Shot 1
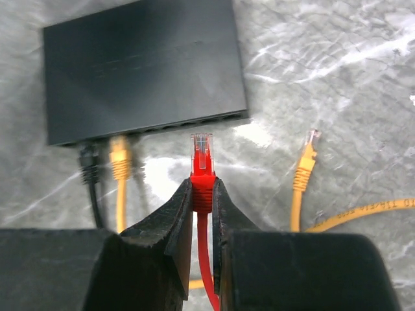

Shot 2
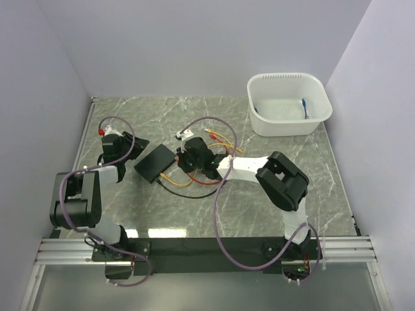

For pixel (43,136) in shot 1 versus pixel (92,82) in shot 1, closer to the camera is pixel (92,82) in shot 1.
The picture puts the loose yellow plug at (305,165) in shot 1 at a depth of 17cm.
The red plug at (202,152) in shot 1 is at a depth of 14cm.
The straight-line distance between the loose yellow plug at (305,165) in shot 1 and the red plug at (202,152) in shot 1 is 7cm.
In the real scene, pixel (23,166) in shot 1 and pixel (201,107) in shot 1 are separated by 18cm, point to point.
